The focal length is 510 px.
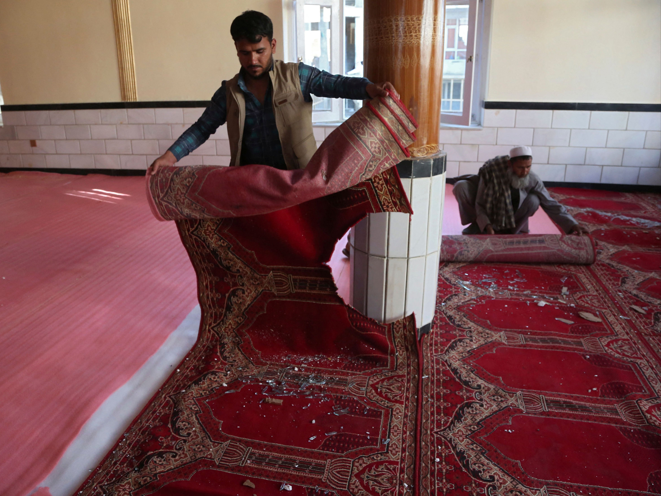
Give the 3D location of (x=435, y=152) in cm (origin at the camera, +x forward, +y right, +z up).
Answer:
(227, 46, 42)

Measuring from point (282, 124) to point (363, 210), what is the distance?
0.54m

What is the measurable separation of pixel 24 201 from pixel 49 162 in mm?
1981

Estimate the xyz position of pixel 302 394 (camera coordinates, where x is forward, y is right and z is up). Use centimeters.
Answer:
(204, -11, -58)

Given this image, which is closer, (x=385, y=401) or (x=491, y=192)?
(x=385, y=401)

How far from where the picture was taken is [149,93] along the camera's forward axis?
615 centimetres

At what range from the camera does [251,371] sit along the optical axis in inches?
86.6

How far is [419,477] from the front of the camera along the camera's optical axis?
64.1 inches

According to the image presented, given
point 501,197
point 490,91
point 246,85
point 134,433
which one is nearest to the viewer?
point 134,433

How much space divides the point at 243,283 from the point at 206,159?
4.20 m

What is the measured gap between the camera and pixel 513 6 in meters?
5.28

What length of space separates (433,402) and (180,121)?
5.14 meters

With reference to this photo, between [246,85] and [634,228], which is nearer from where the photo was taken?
[246,85]

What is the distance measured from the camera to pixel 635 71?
17.3 feet

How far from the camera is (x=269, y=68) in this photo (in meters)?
2.16

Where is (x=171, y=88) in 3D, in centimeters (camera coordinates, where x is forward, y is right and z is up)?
(607, -188, 189)

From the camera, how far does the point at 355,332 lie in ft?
7.57

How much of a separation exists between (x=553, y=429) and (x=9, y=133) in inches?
286

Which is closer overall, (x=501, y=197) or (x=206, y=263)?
(x=206, y=263)

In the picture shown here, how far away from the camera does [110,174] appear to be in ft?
21.4

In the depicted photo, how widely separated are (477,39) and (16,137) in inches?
230

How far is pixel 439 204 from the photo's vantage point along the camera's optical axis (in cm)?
229

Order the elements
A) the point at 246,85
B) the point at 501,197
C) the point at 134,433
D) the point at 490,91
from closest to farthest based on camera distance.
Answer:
the point at 134,433 → the point at 246,85 → the point at 501,197 → the point at 490,91
